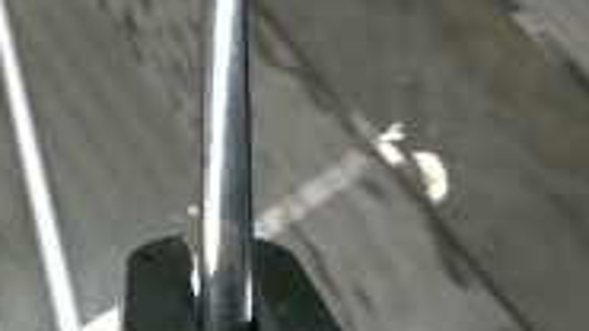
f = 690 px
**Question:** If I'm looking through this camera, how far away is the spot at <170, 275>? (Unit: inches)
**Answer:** 3.7 in

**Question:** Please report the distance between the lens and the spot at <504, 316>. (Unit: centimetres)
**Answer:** 22.8 cm

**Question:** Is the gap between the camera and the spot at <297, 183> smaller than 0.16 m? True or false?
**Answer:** false

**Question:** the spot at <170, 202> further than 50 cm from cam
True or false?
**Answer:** false

